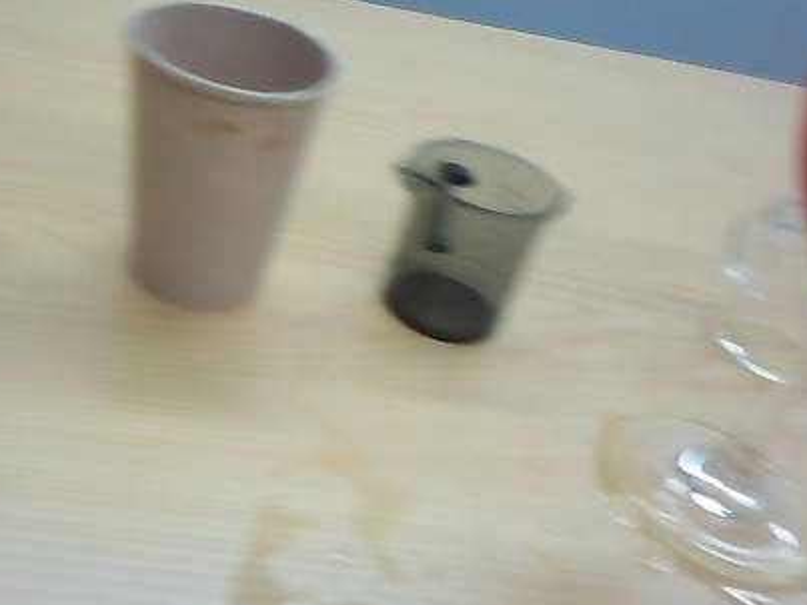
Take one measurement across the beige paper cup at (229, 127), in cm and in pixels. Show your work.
Physical size ≈ 11.0 cm
Edge pixels: (229, 7), (229, 307)
Size in the image = 307 − 7 = 300 px
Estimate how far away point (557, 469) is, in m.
0.31
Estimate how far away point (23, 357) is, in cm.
30.0
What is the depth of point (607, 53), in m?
0.70
